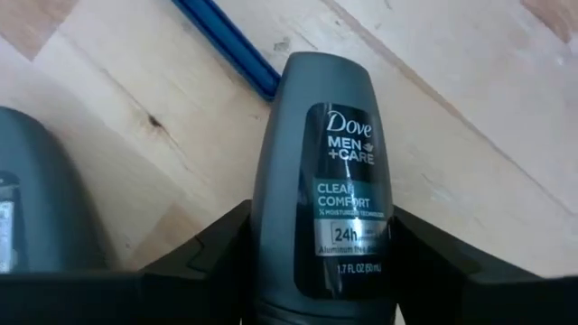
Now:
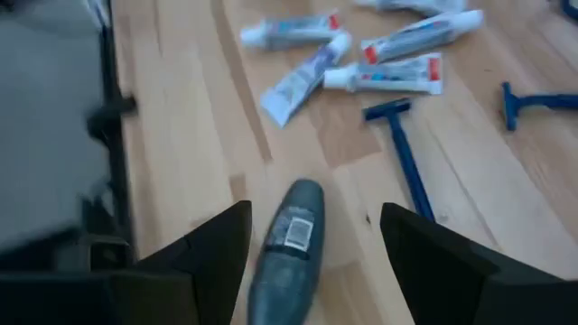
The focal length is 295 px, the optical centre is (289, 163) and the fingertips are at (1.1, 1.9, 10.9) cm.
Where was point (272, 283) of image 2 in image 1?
out of view
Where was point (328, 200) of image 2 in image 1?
[55, 121]
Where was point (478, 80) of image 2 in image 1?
out of view
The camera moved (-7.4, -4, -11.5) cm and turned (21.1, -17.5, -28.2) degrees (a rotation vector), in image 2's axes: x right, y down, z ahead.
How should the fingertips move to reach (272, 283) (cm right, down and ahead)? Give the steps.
Same point in image 1: out of view, so can't triangulate
Depth: about 18.3 cm
Right of the camera = (x - centre x) * depth / focal length = (272 - 289) * 18.3 / 295 = -1.1 cm
Down from the camera = (y - centre y) * depth / focal length = (283 - 163) * 18.3 / 295 = 7.4 cm
From the fingertips = (right, down, depth) - fingertips = (-1.1, 7.4, 18.3) - (1.1, 1.9, 10.9) = (-2.2, 5.5, 7.4) cm
If I closed now, would that point be between the fingertips? no
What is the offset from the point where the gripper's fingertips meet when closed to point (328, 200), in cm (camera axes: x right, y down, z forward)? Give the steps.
Same point in image 1: (55, 121)
Lens distortion: small
Corrected for the turn = (55, 121) rotated by (-21.1, 17.5, 28.2) degrees = (193, 158)
Parallax in x = 193 - 328 = -135 px
Pixels from centre = 193 - 289 = -96 px
Depth = (focal length * move right - pixels from centre * move ahead) / parallax = (295 * (-7.4) - (-96) * (-11.5)) / (-135) = (-2183 - 1104) / (-135) = -3287 / (-135) = 24.3 cm
Right of the camera = (x - centre x) * depth / focal length = (328 - 289) * 24.3 / 295 = 3.2 cm
Down from the camera = (y - centre y) * depth / focal length = (200 - 163) * 24.3 / 295 = 3.0 cm
From the fingertips = (right, down, depth) - fingertips = (3.2, 3.0, 24.3) - (1.1, 1.9, 10.9) = (2.1, 1.1, 13.4) cm
If I closed now, would that point be between the fingertips? no
